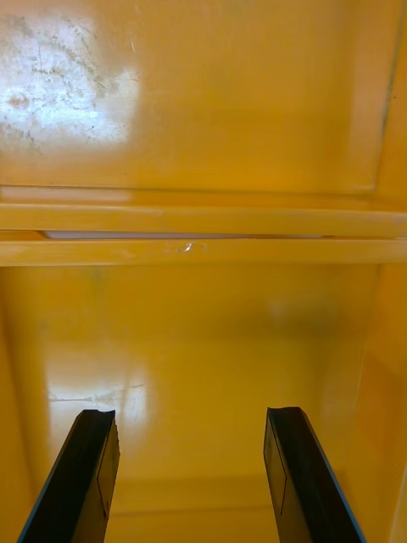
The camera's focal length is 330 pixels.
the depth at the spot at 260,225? 18.6cm
